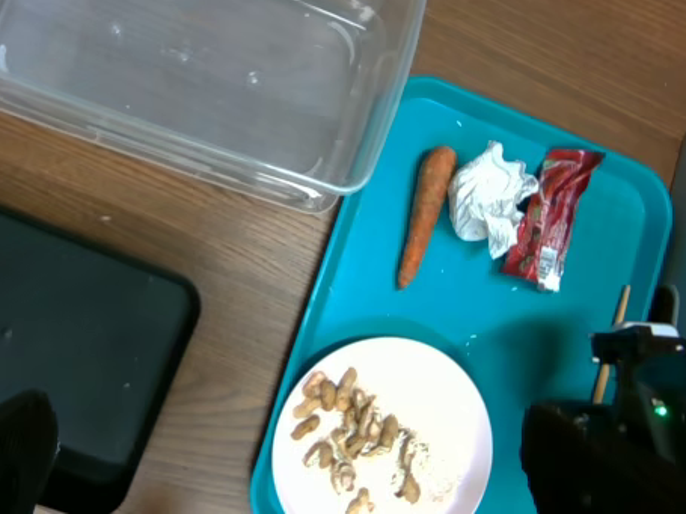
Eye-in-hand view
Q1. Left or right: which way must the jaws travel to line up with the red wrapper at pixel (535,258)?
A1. right

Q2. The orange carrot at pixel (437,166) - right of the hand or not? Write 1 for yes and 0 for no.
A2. 1

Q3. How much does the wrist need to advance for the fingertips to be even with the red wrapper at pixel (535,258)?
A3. 0.302m

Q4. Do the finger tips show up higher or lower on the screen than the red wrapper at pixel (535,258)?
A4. lower

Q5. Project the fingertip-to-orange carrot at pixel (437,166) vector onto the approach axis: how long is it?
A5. 0.326m

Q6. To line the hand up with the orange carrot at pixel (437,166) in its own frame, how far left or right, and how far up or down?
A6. right: 0.123m, down: 0.050m

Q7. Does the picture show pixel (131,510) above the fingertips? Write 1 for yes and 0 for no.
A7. 0

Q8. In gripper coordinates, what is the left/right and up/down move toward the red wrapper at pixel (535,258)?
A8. right: 0.211m, down: 0.124m

